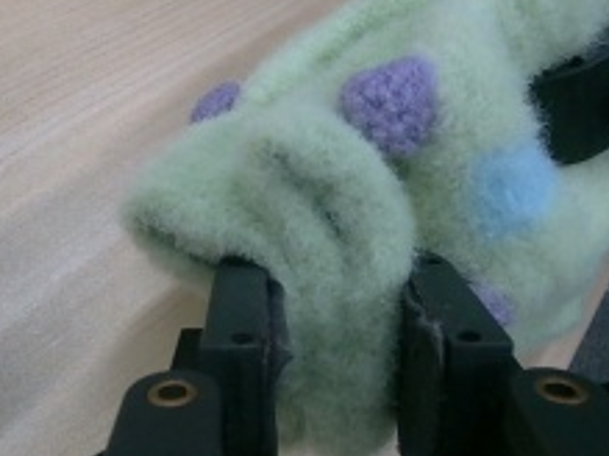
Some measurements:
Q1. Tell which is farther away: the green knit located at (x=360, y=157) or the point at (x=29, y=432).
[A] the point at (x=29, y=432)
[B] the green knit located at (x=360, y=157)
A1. [A] the point at (x=29, y=432)

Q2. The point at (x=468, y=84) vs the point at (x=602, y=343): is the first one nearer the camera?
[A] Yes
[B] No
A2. [A] Yes

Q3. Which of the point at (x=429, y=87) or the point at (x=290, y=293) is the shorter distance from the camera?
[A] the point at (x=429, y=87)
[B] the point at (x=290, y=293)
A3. [B] the point at (x=290, y=293)

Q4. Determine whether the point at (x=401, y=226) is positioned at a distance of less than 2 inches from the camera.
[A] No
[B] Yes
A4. [A] No

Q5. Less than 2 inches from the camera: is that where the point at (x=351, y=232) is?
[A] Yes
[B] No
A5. [B] No

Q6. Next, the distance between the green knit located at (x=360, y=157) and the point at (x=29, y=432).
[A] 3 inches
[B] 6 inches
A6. [A] 3 inches

